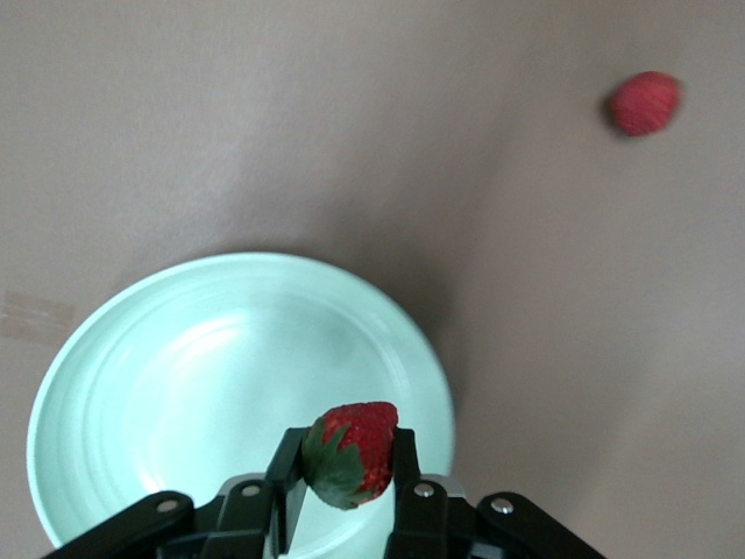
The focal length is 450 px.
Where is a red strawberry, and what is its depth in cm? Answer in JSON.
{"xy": [363, 433], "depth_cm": 13.9}
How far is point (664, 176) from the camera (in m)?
0.26
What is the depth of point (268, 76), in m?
0.21
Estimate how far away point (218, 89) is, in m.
0.21
